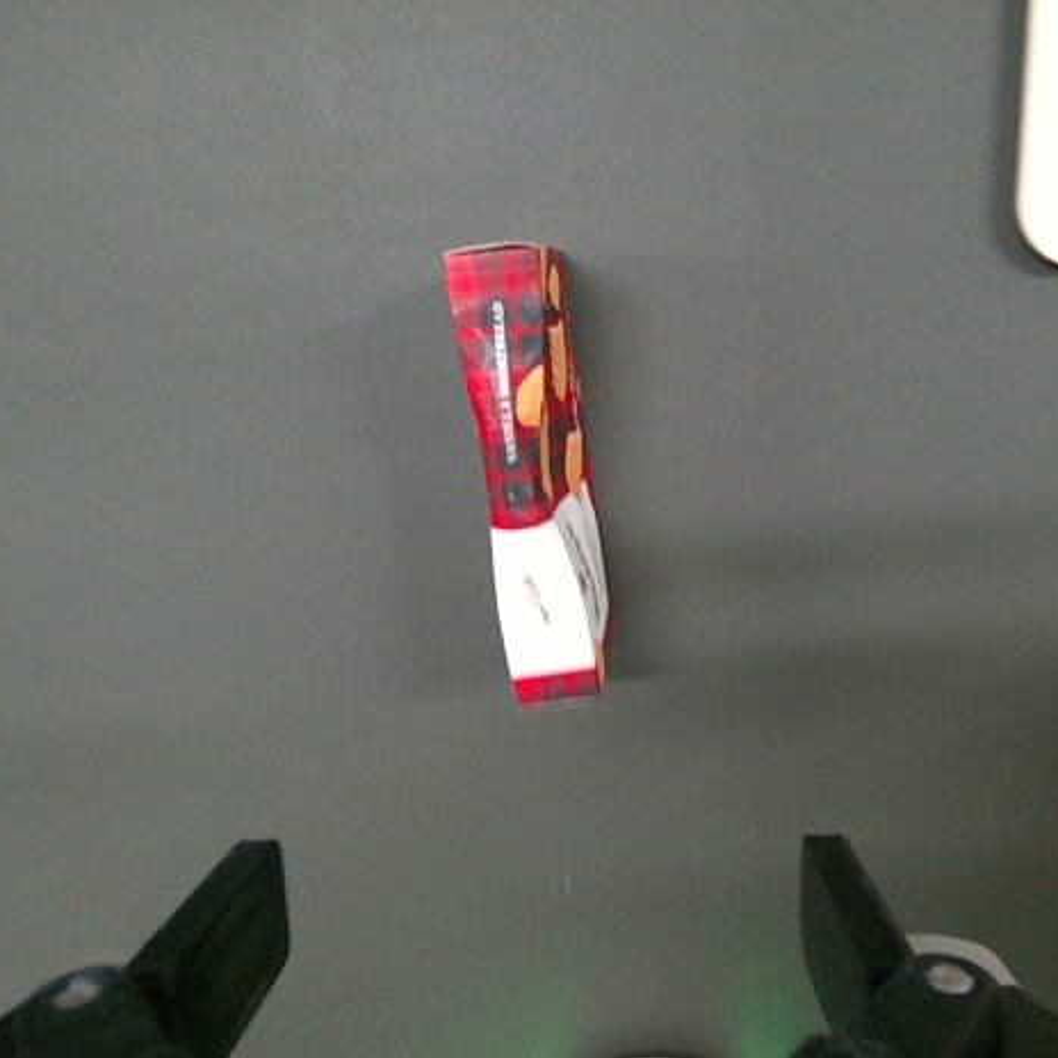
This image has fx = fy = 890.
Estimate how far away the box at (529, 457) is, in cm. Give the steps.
Physical size: about 21.1 cm
Edge pixels: (502, 244), (561, 699)
Size in pixels = sqrt((561 - 502)^2 + (699 - 244)^2) = 459 px
Depth = focal length * physical size / size in pixels = 890 * 21.1 / 459 = 40.9 cm
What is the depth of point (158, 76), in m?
0.43
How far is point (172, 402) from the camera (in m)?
0.48
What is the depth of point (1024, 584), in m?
0.51
